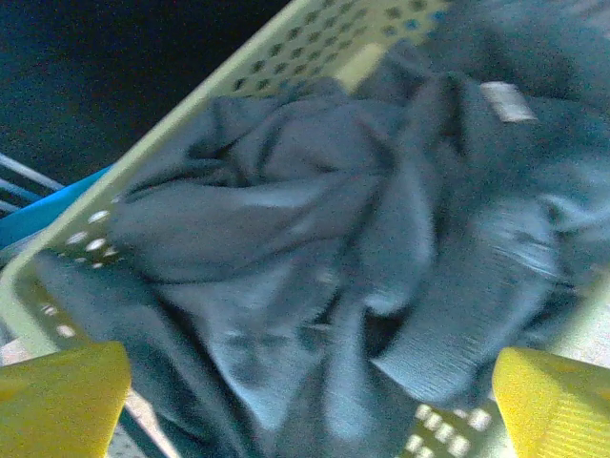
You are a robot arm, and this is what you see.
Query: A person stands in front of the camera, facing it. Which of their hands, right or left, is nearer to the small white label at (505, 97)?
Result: left
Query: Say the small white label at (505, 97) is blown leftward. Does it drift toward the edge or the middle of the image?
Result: the middle
